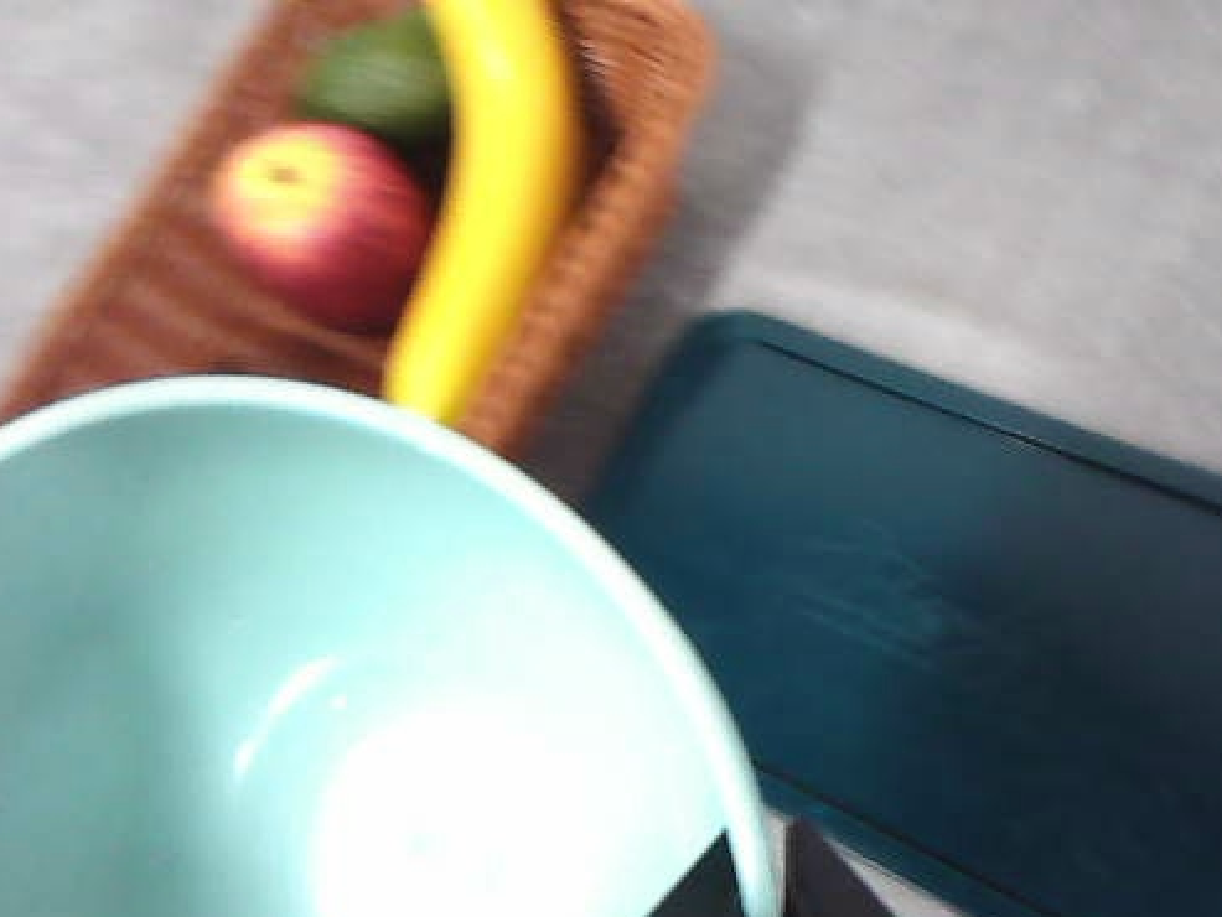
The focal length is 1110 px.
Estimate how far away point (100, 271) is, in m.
0.41
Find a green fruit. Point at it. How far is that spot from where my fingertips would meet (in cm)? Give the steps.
Where the fingertips would meet: at (772, 859), depth ≈ 12.3 cm
Green fruit: at (385, 75), depth ≈ 41.9 cm
Ahead = object depth - fingertip depth = 41.9 - 12.3 = 29.6 cm
Right of the fingertips ≈ -14.2 cm
Down from the fingertips ≈ -22.2 cm
Total distance = √(ahead² + right² + down²) = √(29.6² + (-14.2)² + (-22.2)²) = 39.6 cm
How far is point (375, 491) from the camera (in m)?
0.14
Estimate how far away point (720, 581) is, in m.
0.40
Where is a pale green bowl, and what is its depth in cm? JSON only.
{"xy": [325, 821], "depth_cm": 16.5}
